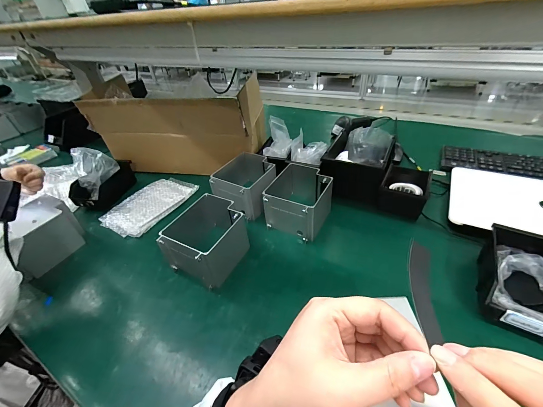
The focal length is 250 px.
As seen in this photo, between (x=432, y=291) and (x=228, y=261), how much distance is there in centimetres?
39.5

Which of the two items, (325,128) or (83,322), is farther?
(325,128)

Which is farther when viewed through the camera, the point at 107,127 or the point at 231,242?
the point at 107,127

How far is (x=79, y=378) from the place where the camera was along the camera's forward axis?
16.62 inches

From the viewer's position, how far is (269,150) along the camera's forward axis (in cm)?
76.5

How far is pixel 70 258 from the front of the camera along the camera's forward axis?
0.596m

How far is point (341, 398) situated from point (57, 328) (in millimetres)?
574

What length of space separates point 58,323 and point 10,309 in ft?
0.326

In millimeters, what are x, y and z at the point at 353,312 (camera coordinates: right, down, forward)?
(57, 76, 176)

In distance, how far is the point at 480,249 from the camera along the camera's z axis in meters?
0.514

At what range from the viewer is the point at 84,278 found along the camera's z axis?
56.4cm

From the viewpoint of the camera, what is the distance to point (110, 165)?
0.802 meters

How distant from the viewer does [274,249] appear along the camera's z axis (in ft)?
1.914

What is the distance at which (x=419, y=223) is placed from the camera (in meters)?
0.595

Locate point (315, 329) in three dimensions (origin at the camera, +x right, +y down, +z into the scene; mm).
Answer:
(30, 86, 172)

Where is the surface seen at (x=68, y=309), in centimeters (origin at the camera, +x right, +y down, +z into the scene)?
(-41.0, 21.4, 51.2)

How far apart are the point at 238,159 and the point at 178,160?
24.5 centimetres

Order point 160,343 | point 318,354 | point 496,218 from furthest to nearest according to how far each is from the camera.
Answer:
point 496,218, point 160,343, point 318,354

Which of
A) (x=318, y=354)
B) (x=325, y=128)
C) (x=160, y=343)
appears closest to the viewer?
(x=318, y=354)

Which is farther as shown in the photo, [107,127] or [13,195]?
[107,127]

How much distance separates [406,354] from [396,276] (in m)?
0.396

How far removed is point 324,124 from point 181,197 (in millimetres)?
692

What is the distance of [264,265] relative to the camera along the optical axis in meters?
0.551
